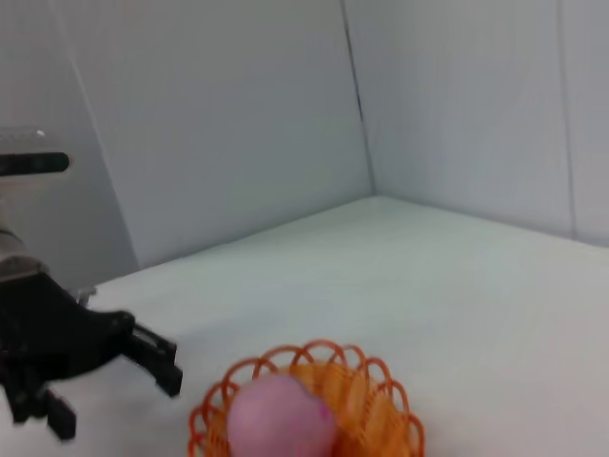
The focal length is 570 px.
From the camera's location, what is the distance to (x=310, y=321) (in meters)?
0.558

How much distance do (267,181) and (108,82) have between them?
27.6 cm

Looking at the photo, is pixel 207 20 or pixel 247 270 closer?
pixel 247 270

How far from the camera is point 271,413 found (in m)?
0.319

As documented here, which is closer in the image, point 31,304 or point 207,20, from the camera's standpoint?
point 31,304

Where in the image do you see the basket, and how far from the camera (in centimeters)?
[381, 410], 35.1 centimeters

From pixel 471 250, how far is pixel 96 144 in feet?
1.790

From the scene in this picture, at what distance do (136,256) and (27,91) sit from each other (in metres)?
0.277

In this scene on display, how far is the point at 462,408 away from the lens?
0.383 meters

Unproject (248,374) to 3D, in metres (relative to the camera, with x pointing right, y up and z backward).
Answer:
(-0.051, -0.119, -0.475)

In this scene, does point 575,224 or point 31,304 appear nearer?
point 31,304

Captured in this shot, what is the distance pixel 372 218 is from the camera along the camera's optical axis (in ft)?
2.823

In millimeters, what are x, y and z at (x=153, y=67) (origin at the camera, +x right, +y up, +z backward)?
(-224, 232, -828)

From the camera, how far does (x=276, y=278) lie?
2.268ft

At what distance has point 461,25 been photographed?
0.690 meters

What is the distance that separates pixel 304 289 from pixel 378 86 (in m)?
0.409

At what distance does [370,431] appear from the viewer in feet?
1.146

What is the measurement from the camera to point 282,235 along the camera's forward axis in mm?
869
